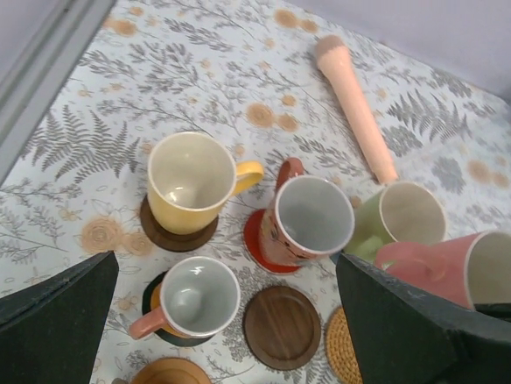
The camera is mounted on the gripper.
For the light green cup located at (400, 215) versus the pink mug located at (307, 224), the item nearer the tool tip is the pink mug.
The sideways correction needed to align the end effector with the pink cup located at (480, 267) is 7.7 inches right.
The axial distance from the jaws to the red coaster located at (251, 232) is 7.5 inches.
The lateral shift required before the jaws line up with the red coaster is 1.0 inches right.
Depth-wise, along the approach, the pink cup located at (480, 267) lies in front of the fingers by 2.8 inches.
